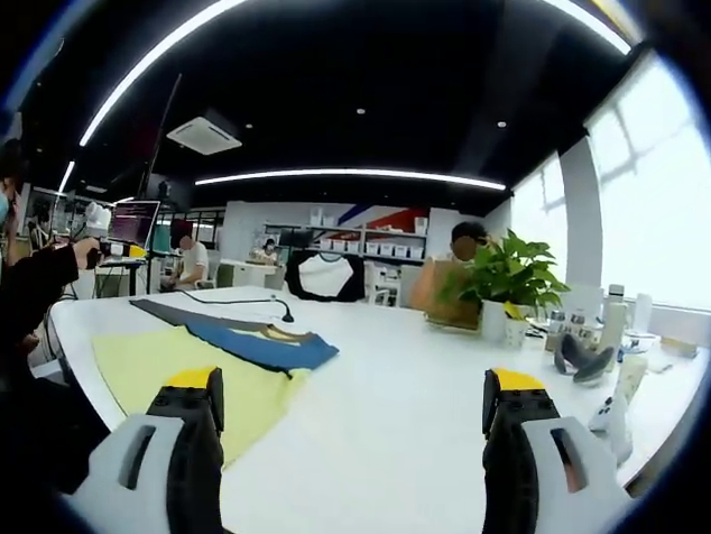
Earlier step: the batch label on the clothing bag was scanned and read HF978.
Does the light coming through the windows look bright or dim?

Very bright, overexposed

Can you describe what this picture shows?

A wide-angle view of a bright workspace with folded or laid-out clothes on a white table, a leafy plant to the right, a few people in the background and two gripper parts in the foreground.

How much farther from the viewer is the spot at [461, 318] than the point at [266, 342]? Answer in m.

0.38 meters

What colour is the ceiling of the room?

Black

From the camera, how far is the white table at [424, 412]? Answer in m.

0.27 meters

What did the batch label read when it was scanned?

The batch label read HF978.

